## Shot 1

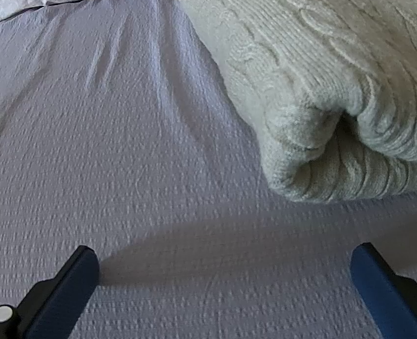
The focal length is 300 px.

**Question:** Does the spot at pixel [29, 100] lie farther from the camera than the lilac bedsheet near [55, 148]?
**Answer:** Yes

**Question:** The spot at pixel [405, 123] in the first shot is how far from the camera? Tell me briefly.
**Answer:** 8.7cm or so.

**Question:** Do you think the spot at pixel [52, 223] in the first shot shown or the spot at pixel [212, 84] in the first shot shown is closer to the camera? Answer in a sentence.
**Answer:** The spot at pixel [52, 223] in the first shot shown is closer.

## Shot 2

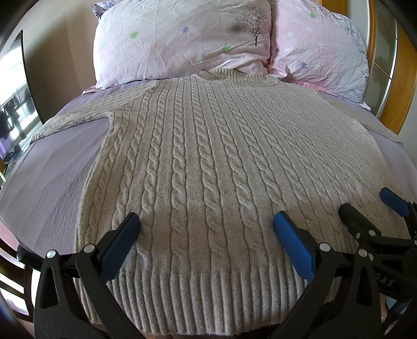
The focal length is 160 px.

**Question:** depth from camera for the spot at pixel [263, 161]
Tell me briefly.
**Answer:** Looks like 15.7cm.

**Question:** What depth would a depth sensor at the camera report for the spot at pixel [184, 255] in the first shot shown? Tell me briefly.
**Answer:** Estimated at 12.0cm.

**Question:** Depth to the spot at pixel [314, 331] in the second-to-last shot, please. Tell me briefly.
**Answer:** 9.8cm, roughly.

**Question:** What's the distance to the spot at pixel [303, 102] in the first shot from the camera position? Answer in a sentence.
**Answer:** The depth is 8.7cm.

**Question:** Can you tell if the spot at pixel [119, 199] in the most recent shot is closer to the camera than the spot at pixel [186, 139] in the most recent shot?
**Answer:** Yes

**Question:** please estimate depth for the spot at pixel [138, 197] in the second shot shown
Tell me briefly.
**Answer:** 12.7cm or so.

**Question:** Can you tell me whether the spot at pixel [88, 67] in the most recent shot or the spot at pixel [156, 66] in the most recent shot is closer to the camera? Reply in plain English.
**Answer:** Going with the spot at pixel [156, 66] in the most recent shot.

